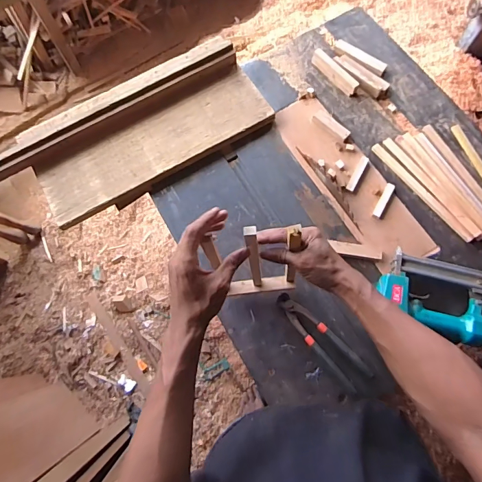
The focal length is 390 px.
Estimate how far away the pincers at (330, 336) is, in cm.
73.1
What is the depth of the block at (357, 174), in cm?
84.0
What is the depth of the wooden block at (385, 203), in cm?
81.7
